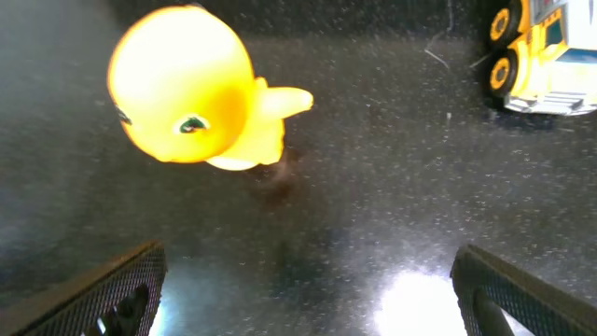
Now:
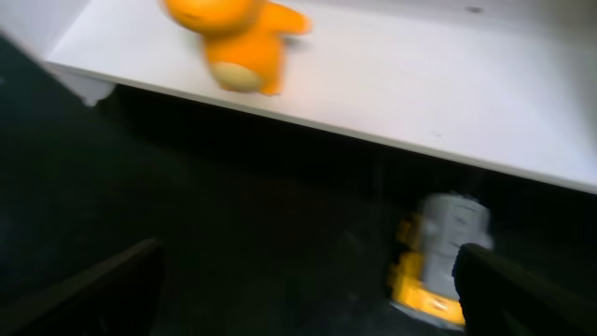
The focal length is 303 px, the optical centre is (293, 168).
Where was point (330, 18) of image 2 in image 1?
out of view
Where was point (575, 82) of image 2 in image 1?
out of view
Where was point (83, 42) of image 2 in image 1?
out of view
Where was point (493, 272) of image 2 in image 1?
on the gripper
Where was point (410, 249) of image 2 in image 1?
[523, 33]
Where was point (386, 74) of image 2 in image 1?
out of view
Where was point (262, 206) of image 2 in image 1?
[319, 46]
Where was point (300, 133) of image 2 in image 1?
out of view
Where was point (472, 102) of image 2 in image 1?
out of view
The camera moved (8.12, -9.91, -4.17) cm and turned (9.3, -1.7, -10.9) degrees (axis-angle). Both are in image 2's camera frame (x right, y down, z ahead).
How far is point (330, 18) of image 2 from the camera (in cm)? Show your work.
Same point in image 1: out of view, so can't triangulate
Depth by eye ≈ 31.2 cm
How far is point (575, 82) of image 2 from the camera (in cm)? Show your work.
Same point in image 1: out of view, so can't triangulate
Depth by eye ≈ 25.8 cm
